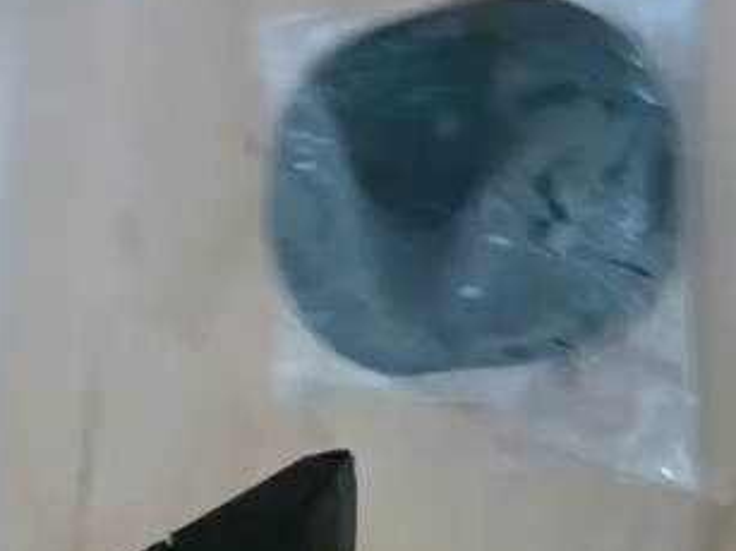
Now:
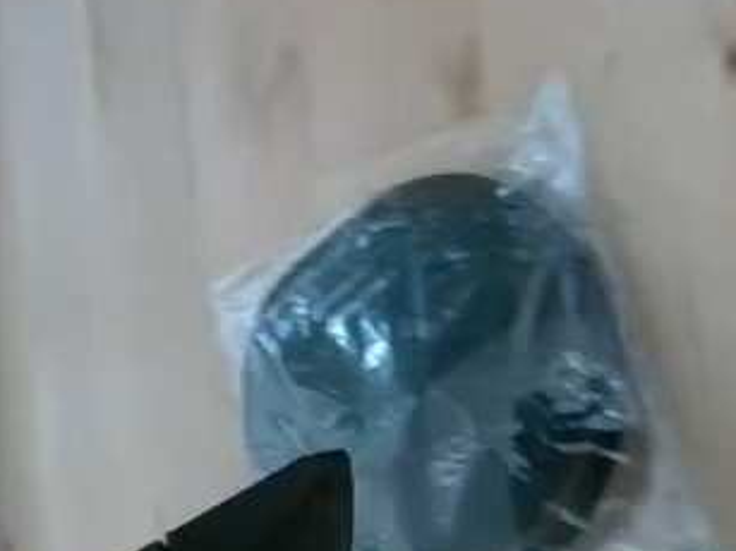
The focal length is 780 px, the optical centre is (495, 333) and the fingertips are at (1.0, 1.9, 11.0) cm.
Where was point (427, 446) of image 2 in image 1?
[462, 235]
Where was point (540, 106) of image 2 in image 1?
out of view
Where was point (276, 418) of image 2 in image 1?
[307, 178]
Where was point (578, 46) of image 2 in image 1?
out of view
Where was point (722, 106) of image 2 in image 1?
out of view
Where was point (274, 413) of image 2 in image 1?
[306, 173]
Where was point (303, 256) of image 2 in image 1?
[378, 26]
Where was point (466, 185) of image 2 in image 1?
[568, 13]
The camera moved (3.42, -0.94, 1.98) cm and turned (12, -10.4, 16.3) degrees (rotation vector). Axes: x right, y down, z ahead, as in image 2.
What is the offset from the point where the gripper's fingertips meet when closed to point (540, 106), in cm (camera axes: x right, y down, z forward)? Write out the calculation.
In image 1: out of view, so can't triangulate
Depth by eye: about 12.9 cm
Right of the camera = (x - centre x) * depth / focal length = (540 - 495) * 12.9 / 780 = 0.7 cm
Down from the camera = (y - centre y) * depth / focal length = (106 - 333) * 12.9 / 780 = -3.8 cm
Offset = (right, down, depth) - fingertips = (0.7, -3.8, 12.9) - (1.0, 1.9, 11.0) = (-0.3, -5.7, 1.9) cm
Is that point where the fingertips would close? no
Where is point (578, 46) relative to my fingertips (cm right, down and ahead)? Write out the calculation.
In image 1: out of view, so can't triangulate
Depth by eye: about 12.4 cm
Right of the camera = (x - centre x) * depth / focal length = (578 - 495) * 12.4 / 780 = 1.3 cm
Down from the camera = (y - centre y) * depth / focal length = (46 - 333) * 12.4 / 780 = -4.6 cm
Offset = (right, down, depth) - fingertips = (1.3, -4.6, 12.4) - (1.0, 1.9, 11.0) = (0.3, -6.5, 1.4) cm
Is that point where the fingertips would close? no
